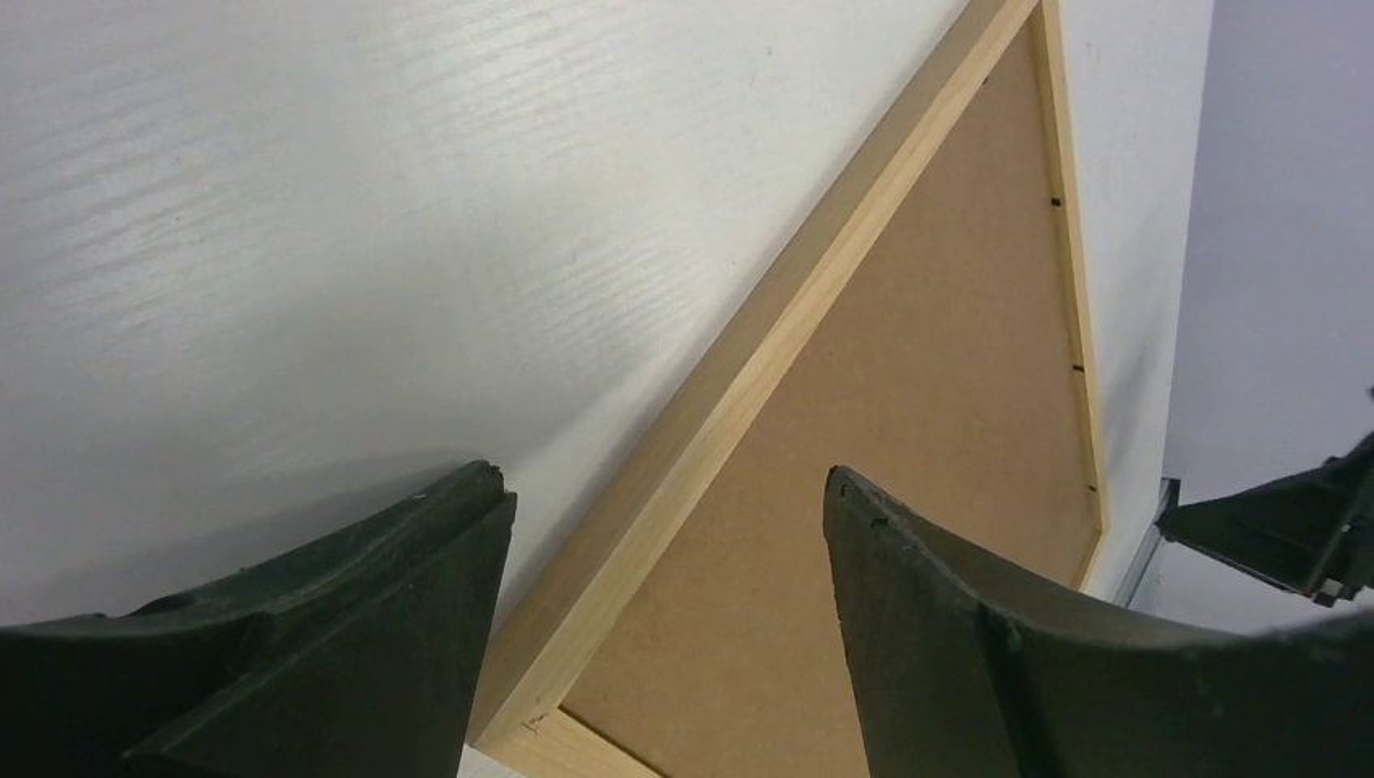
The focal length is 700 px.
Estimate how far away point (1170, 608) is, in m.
0.890
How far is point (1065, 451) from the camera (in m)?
0.448
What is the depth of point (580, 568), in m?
0.163
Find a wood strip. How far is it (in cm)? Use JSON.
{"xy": [556, 631], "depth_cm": 15.6}
